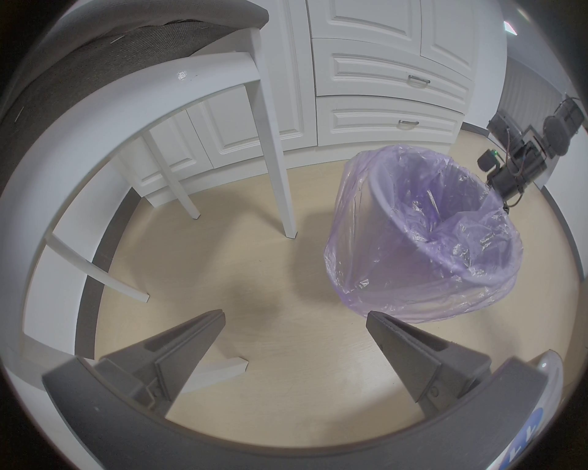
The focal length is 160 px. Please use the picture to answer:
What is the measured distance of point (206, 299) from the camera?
1.164 ft

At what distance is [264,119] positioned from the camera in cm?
18.6

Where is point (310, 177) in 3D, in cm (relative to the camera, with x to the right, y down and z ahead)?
(6.0, -22.0, 57.4)

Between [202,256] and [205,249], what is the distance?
23mm

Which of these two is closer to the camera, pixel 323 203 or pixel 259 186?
pixel 323 203

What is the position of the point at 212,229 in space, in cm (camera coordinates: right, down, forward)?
(-26.6, -2.2, 48.7)

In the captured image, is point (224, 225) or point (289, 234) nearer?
point (289, 234)

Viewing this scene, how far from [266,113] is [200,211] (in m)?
0.493

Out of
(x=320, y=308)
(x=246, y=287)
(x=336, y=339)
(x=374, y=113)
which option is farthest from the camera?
(x=374, y=113)

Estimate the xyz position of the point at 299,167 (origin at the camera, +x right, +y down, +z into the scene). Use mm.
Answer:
(22, -282, 621)

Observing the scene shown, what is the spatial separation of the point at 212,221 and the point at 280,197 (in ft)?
1.044

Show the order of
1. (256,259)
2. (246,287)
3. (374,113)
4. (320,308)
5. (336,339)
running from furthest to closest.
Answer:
(374,113), (256,259), (246,287), (320,308), (336,339)

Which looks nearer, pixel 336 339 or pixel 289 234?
pixel 336 339

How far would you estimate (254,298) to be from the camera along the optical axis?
346 millimetres

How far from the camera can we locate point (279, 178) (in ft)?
0.887

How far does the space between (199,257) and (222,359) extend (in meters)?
0.287

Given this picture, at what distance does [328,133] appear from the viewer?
510 millimetres

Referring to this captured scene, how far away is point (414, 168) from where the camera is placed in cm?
19.1

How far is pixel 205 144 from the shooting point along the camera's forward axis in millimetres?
457

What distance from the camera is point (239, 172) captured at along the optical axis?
0.590 metres

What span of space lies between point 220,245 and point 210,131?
37.9 cm

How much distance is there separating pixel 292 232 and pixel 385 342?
347mm

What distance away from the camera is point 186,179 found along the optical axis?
557mm
